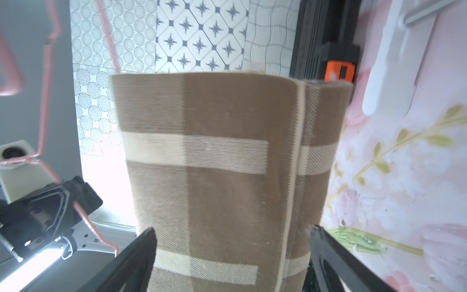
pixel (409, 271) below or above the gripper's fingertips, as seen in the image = below
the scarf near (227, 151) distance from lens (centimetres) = 15
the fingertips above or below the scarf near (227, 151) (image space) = below
